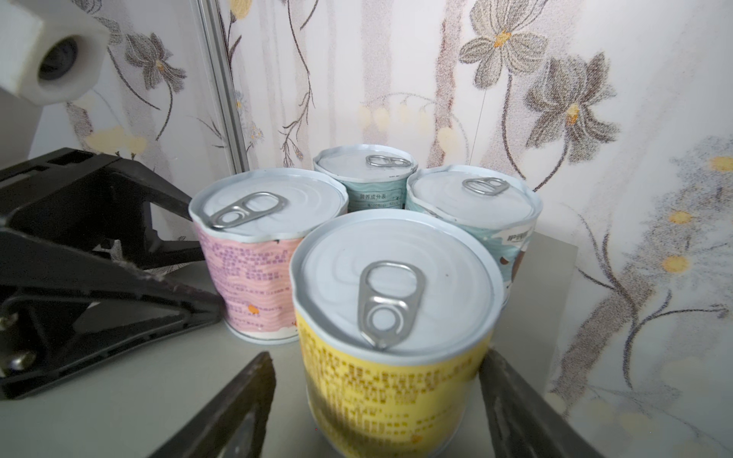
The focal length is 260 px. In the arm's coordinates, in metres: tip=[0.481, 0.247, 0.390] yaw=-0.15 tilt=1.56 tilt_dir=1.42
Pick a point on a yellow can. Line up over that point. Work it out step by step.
Yellow can: at (392, 317)
Spot straight below the gripper: (373, 367)
Offset right in the image ≈ 0.004 m
Offset up in the image ≈ -0.005 m (measured in the arm's xy plane; from this camera angle, the point appears above the landing spot)
Image right, in the arm's axes = (cos(yaw), sin(yaw)) = (cos(-0.15), sin(-0.15)) = (0.989, -0.149)
Image up, in the arm's axes = (-sin(yaw), cos(yaw)) = (0.149, 0.989)
Move = offset right × image right + offset up × image up = 0.004 × (0.989, -0.149) + (-0.005) × (0.149, 0.989) = (0.003, -0.006) m
Goal = tip + move = (0.481, 0.247) + (0.003, -0.006) = (0.484, 0.241) m
Length of the move = √(0.003² + (-0.006)²) = 0.007 m
Lined up to begin with (within 0.02 m)? 0.007 < 0.02, so yes
